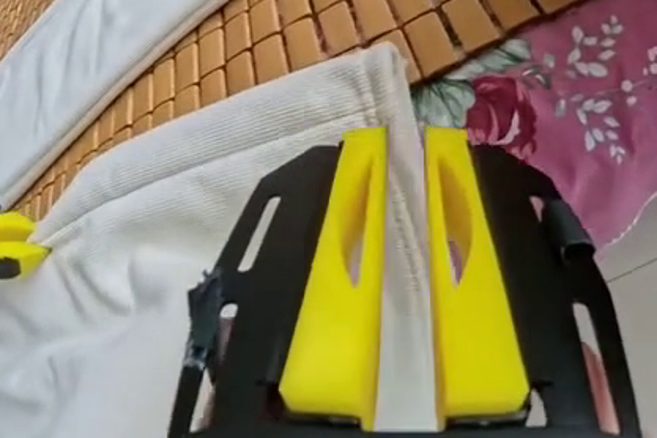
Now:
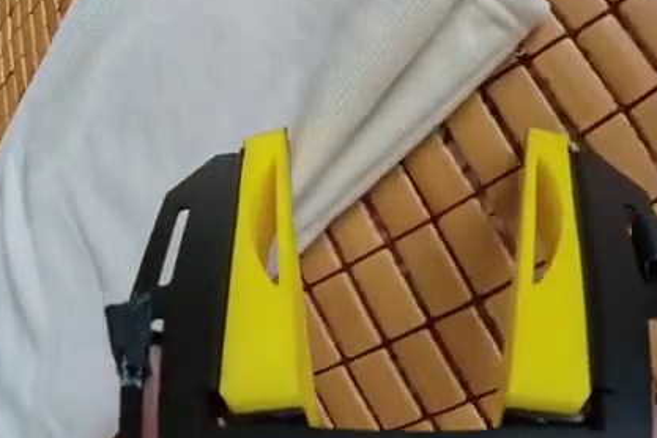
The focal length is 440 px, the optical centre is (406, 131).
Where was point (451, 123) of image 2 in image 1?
out of view
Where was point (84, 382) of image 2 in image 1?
[27, 151]
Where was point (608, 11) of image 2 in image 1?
out of view
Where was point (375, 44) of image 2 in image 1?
out of view
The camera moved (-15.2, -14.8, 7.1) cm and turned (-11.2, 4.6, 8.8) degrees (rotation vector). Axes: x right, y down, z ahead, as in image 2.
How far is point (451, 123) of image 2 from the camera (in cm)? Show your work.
In image 1: out of view, so can't triangulate
Depth ≈ 17.9 cm
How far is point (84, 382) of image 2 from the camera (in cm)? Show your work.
In image 1: (27, 151)
Lens distortion: too large to triangulate
Depth ≈ 21.2 cm
